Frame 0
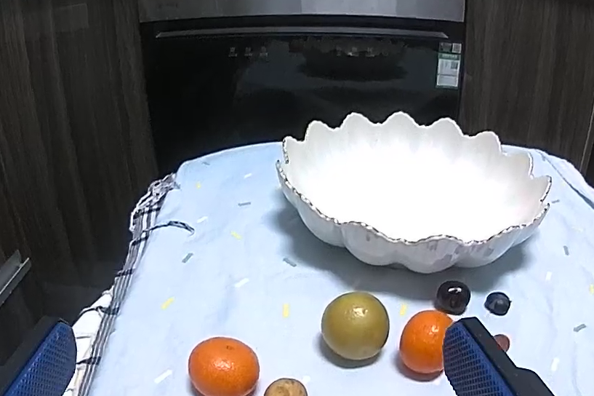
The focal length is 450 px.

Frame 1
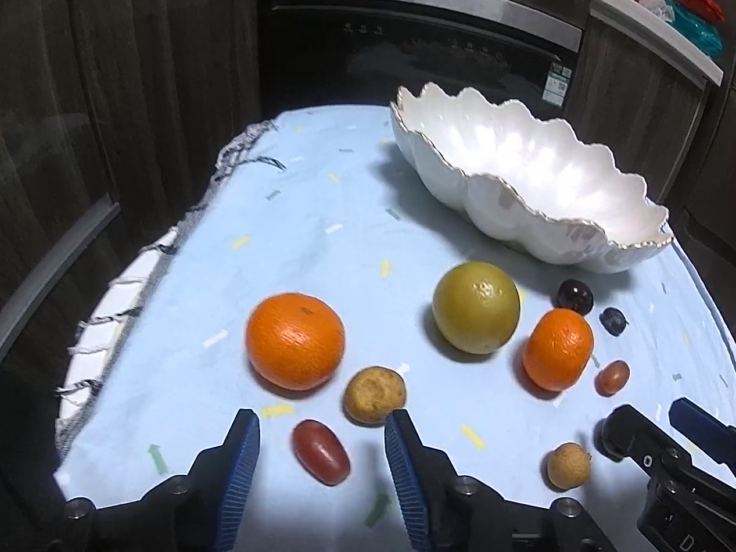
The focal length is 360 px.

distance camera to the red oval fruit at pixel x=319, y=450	0.133 m.
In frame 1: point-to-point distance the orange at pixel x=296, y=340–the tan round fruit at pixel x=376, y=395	0.039 m.
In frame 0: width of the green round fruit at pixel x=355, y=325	0.046 m.
